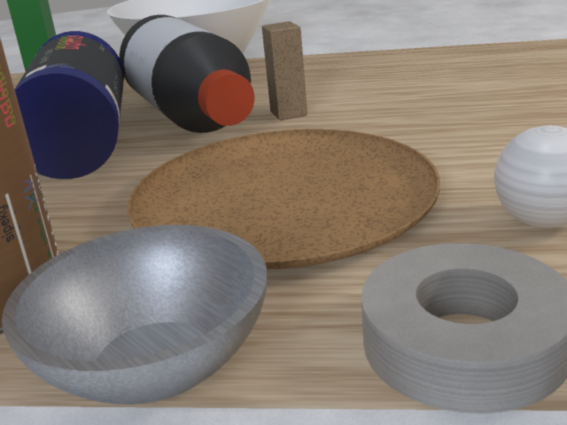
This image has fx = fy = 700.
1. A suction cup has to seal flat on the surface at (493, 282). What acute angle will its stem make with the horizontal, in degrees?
0 degrees
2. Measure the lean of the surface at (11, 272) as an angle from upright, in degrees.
0 degrees
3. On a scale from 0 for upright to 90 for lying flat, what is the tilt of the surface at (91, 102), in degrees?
0 degrees
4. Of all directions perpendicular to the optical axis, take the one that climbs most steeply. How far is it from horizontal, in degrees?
64 degrees
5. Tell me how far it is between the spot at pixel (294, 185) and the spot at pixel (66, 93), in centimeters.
13 centimetres
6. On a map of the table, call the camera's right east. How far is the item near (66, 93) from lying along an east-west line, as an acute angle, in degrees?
80 degrees
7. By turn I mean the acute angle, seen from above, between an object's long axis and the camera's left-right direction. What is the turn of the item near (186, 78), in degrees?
64 degrees
